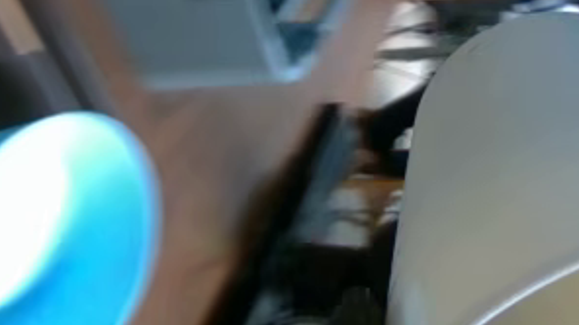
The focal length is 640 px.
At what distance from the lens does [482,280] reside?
70mm

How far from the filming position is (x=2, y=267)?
33.0 cm

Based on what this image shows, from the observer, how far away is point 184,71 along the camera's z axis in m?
0.39

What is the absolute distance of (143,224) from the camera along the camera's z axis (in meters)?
0.35

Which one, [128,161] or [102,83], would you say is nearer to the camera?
[128,161]

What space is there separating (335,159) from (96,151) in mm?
362

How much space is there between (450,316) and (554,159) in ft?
0.09

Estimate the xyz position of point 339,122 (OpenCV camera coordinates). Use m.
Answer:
(0.054, -0.043, 0.675)

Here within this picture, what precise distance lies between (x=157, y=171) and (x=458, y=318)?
38.3cm

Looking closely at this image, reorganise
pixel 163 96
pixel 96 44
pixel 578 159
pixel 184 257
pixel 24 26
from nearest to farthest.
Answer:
1. pixel 578 159
2. pixel 24 26
3. pixel 96 44
4. pixel 163 96
5. pixel 184 257

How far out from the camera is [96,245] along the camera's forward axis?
0.35 metres

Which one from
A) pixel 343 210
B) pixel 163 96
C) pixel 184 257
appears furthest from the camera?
pixel 343 210

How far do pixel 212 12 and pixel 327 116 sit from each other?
0.34m

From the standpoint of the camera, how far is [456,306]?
0.07 m

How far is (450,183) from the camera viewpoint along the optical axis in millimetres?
94

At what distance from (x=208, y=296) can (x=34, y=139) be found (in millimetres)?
223

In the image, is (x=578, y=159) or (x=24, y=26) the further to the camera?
(x=24, y=26)

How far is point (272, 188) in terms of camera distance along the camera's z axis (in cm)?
58.4

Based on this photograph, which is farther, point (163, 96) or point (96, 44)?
point (163, 96)

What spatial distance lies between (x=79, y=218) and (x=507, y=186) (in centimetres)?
30.7

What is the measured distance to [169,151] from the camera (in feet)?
1.47

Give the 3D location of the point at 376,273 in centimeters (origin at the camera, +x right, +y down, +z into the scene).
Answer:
(6.7, 8.3, 48.8)

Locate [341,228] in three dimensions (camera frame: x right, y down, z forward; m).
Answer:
(0.056, 0.067, 0.673)
